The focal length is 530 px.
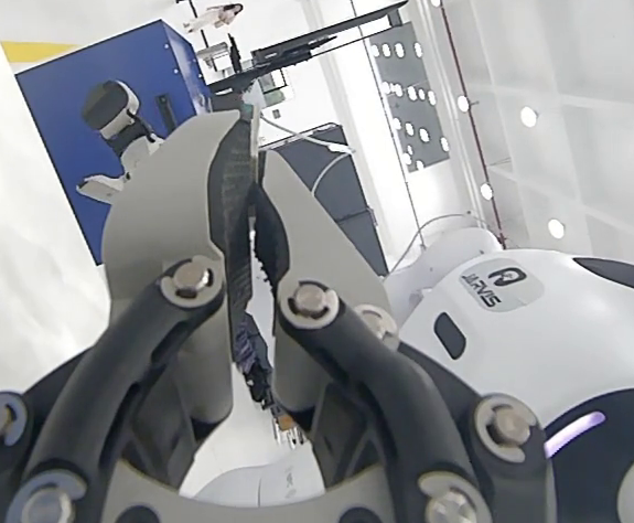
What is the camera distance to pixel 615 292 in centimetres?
50.0

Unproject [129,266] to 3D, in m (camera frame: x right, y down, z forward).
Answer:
(-0.036, 0.001, 0.099)

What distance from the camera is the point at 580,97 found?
16.331 feet

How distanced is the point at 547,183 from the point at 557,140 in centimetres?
63.0

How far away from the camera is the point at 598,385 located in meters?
0.437

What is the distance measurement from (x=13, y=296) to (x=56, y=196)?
233 mm

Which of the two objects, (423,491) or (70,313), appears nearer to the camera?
(423,491)

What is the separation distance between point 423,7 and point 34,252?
276.32 inches

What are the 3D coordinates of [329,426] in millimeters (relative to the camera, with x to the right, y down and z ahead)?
(2, 27, 93)

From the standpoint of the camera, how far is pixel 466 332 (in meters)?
0.523

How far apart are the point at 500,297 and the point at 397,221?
6.596 m

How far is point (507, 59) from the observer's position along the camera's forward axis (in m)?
5.805

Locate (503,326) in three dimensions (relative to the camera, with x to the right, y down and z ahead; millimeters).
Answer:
(162, 55, 498)

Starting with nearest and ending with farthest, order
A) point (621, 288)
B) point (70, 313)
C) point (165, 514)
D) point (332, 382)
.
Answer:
1. point (165, 514)
2. point (332, 382)
3. point (621, 288)
4. point (70, 313)

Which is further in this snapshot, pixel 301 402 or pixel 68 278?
pixel 68 278

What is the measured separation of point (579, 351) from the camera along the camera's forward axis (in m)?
0.457

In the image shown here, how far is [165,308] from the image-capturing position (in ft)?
0.281

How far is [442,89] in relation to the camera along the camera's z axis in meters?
6.816

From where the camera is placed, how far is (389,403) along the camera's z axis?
0.078 meters

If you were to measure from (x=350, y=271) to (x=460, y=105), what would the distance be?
23.951 ft

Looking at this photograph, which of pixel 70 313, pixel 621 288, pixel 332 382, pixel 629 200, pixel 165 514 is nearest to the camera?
pixel 165 514

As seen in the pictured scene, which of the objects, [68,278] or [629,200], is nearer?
[68,278]

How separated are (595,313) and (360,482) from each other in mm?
468
